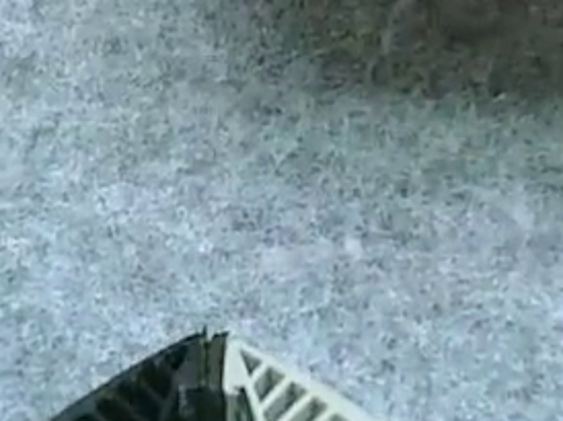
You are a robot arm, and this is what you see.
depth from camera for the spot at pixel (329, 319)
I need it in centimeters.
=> Close to 13.5 cm.
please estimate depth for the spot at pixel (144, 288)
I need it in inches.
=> Maybe 5.4 in.
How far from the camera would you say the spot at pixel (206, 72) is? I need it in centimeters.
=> About 14.1 cm from the camera.
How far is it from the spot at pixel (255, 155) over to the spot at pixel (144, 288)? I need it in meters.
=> The distance is about 0.026 m.
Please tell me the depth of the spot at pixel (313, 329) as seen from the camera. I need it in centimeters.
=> I'd say 13.5 cm.
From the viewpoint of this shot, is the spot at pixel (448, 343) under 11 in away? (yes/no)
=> yes
